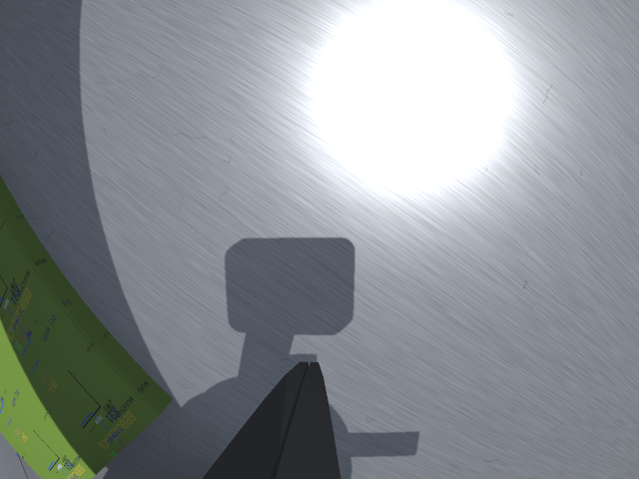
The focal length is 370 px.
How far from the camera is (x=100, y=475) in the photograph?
5.77 inches

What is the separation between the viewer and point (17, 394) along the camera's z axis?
0.425ft

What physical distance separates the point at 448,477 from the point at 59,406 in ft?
0.566

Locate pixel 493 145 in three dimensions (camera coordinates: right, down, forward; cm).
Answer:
(5.4, -3.0, 10.3)

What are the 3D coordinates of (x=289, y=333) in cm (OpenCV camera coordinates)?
(-1.0, 3.1, 12.0)

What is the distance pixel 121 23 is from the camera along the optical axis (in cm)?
10.8

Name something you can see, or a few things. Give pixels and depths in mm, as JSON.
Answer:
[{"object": "book", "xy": [21, 318], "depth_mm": 120}]

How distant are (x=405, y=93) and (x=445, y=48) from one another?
0.021m

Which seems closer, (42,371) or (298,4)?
(298,4)

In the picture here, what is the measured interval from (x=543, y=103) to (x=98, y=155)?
0.156 m

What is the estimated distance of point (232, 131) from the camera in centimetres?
11.1

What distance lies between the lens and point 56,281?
0.396 feet

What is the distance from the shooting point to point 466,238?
10.9 cm

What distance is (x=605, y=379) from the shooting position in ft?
0.364

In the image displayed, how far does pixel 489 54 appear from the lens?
0.098 metres

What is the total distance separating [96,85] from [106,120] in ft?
0.051
